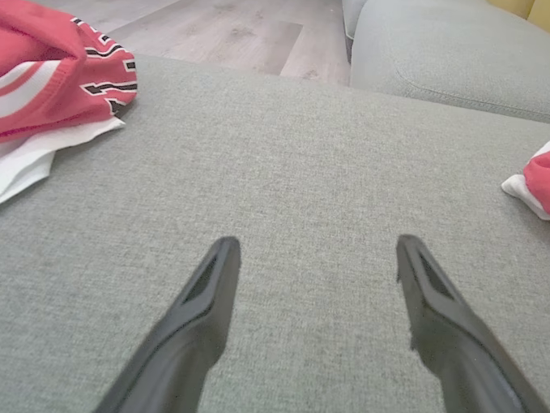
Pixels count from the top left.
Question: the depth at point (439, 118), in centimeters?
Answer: 35.3

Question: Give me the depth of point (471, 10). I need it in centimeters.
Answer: 100.9

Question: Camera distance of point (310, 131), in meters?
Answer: 0.295

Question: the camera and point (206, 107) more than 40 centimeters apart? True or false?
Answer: false

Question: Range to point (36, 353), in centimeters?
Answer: 15.2

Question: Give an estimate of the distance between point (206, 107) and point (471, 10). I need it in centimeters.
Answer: 100.1

